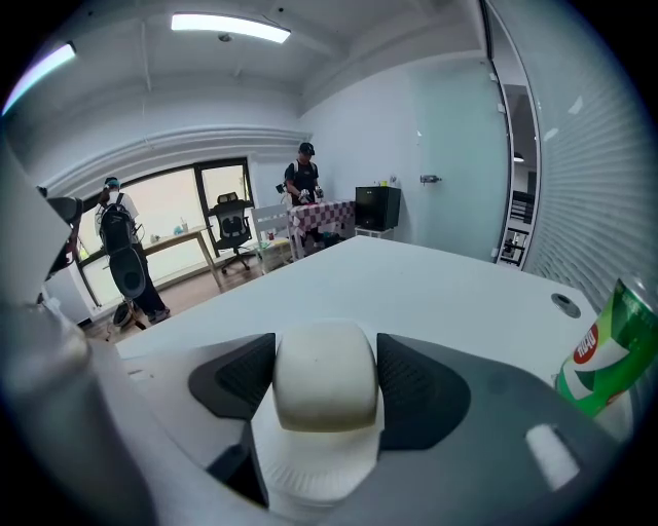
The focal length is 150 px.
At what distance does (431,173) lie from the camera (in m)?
1.371

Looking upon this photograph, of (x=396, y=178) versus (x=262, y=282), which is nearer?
(x=262, y=282)

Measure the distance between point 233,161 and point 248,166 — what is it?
28.4 centimetres

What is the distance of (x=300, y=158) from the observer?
1912 mm

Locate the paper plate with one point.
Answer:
[309, 468]

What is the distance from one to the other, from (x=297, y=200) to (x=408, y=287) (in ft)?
7.342

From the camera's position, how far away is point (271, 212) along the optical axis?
1.455 meters

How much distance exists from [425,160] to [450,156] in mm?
282

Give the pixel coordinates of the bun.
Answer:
(326,376)

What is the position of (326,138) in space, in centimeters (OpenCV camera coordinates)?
(-3.5, -203.6, 219.4)

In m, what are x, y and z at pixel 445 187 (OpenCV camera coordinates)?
(1.240, -0.769, 1.322)

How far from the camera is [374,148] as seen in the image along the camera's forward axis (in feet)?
5.649

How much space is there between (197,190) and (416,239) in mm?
3473

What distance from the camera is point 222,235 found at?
228.6cm

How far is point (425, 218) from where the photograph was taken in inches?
63.90

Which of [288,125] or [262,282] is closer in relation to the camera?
[262,282]

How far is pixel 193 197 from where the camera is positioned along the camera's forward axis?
204.6cm

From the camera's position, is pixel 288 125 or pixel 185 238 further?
pixel 288 125

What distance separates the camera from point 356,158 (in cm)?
197.9
